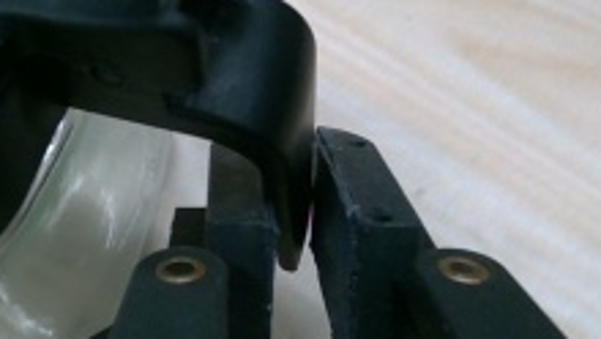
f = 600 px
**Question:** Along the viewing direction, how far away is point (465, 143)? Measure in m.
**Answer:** 0.151 metres

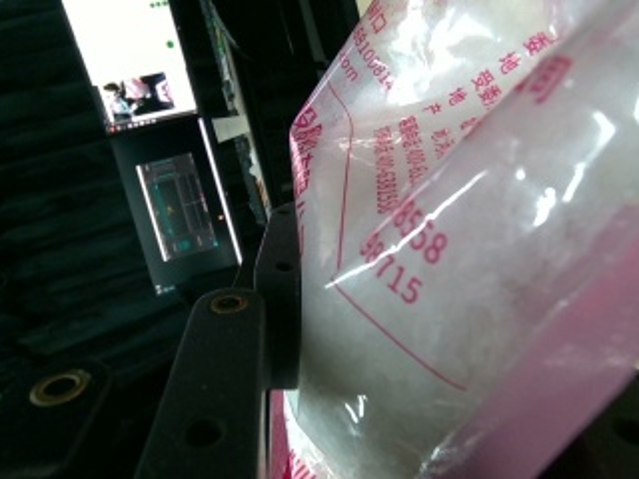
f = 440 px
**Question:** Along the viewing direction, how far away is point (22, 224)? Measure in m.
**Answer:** 2.521 metres

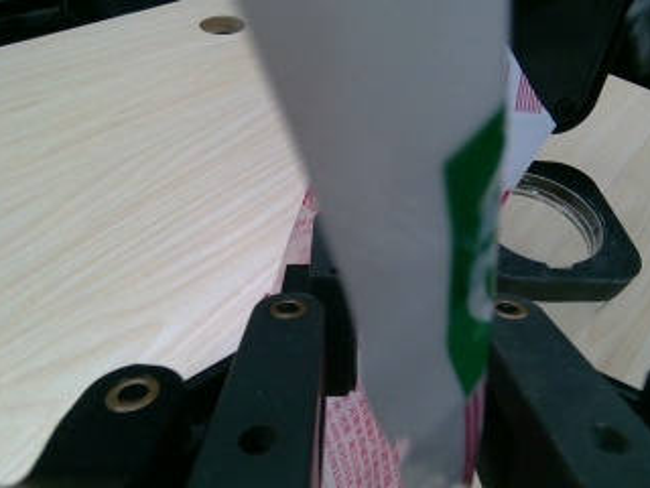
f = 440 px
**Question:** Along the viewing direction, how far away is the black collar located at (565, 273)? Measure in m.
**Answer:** 0.166 metres

